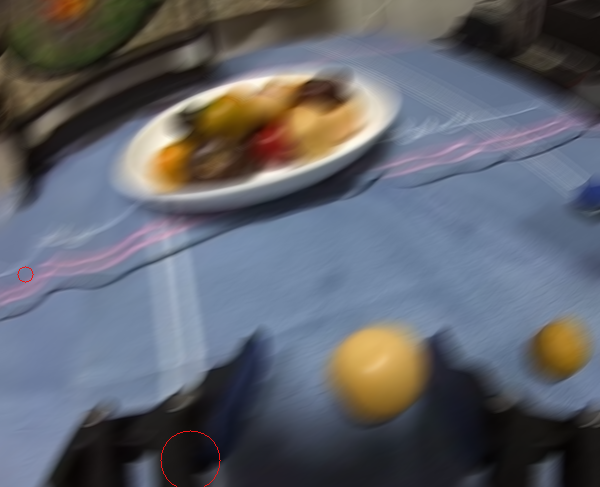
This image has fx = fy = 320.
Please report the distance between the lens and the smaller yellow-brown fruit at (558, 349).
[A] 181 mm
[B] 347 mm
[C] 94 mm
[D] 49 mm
[C] 94 mm

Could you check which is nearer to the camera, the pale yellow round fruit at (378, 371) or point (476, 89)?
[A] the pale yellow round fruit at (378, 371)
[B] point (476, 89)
[A] the pale yellow round fruit at (378, 371)

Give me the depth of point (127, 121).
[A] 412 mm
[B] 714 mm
[A] 412 mm

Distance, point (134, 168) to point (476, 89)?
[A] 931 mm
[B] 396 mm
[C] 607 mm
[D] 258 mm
[B] 396 mm

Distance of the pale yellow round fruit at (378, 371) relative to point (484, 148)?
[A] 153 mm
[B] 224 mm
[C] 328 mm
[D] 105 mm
[B] 224 mm

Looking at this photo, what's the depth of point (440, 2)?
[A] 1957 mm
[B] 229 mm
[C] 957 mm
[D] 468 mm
[C] 957 mm

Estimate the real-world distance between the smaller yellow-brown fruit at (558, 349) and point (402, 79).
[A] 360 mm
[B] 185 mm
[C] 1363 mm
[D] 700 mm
[A] 360 mm

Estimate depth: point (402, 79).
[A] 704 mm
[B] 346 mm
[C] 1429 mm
[B] 346 mm

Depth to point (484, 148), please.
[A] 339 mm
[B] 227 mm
[B] 227 mm

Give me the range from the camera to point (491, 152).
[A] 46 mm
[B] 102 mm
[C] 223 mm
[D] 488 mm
[C] 223 mm

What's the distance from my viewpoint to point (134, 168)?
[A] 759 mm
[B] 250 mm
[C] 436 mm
[B] 250 mm

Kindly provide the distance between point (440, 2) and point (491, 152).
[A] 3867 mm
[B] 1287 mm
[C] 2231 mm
[B] 1287 mm

